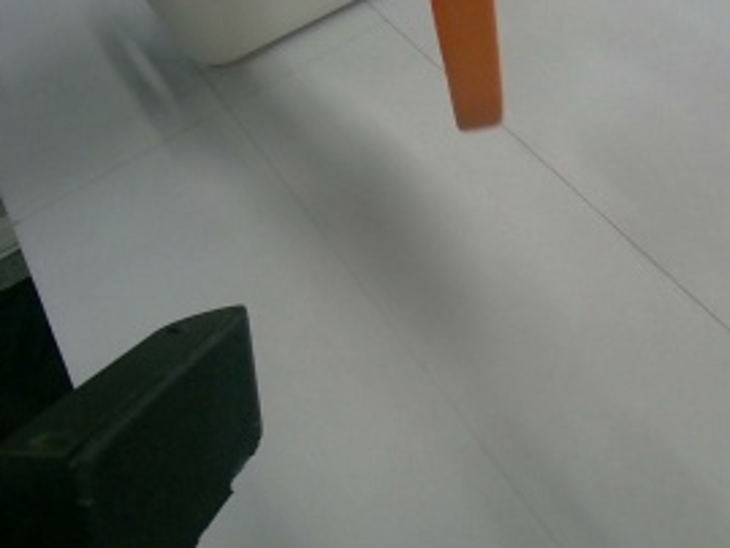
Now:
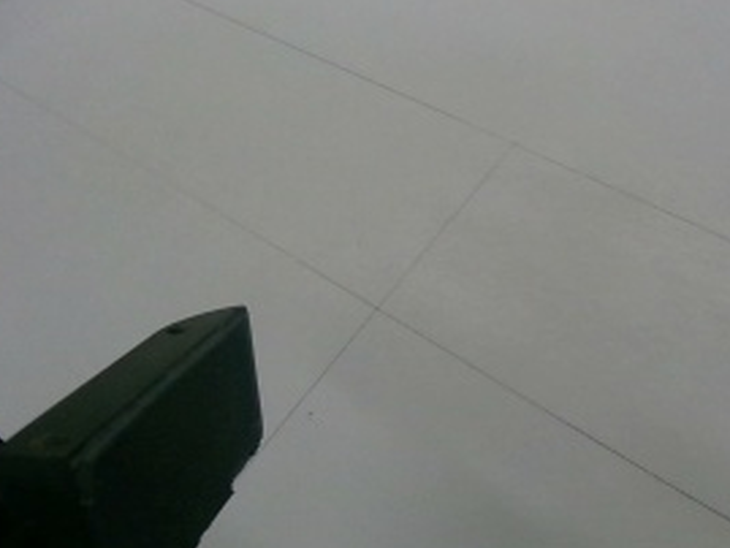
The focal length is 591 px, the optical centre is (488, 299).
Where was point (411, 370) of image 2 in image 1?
out of view
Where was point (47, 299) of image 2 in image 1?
[279, 515]
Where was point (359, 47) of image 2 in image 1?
[706, 256]
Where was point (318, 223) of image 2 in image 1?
[624, 534]
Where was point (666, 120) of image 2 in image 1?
out of view
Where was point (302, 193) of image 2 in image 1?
[608, 474]
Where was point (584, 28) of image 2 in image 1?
out of view
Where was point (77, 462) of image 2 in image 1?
on the gripper
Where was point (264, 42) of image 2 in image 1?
[583, 209]
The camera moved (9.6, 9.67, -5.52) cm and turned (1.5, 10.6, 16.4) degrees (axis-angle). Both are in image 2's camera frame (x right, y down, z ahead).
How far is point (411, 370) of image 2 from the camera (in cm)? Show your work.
In image 1: out of view, so can't triangulate
Depth by eye ≈ 20.6 cm
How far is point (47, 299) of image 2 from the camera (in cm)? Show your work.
In image 1: (279, 515)
Lens distortion: small
With the camera's turn undone = (279, 515) rotated by (-1.5, -10.6, -16.4) degrees = (225, 622)
Disparity in y = 622 - 299 = 323 px
Pixels from centre = 622 - 299 = 323 px
Depth = (focal length × move down - pixels from centre × move ahead) / disparity = (591 × 9.67 - 323 × (-5.52)) / 323 = (5714.97 - (-1782.96)) / 323 = 7497.93 / 323 = 23.2 cm
